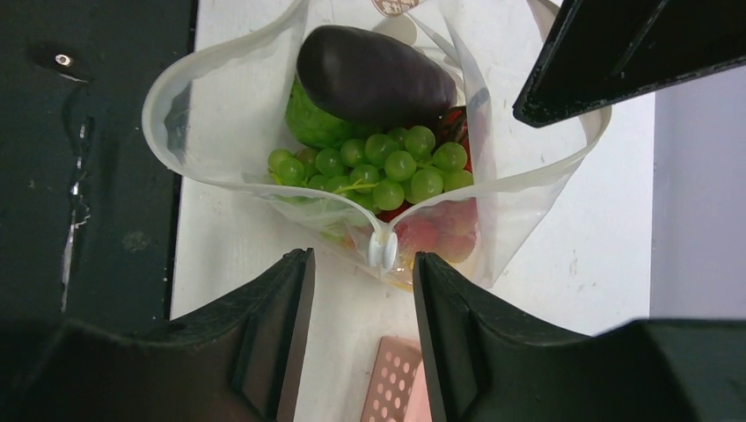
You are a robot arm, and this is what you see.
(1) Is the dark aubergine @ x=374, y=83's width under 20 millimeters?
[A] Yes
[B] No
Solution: [B]
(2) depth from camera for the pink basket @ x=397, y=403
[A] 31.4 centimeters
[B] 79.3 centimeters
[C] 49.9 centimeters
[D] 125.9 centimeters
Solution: [A]
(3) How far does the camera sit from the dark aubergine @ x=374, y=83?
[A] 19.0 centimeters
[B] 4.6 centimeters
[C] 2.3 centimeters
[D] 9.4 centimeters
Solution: [A]
